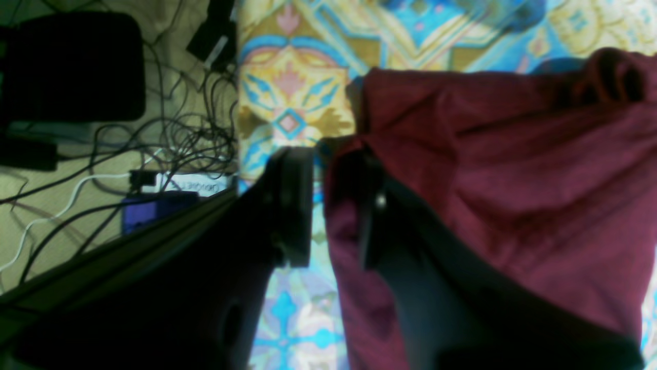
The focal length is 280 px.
Do you have the t-shirt in sight? Answer: yes
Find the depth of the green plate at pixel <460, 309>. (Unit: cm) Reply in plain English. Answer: I can't spot any green plate.
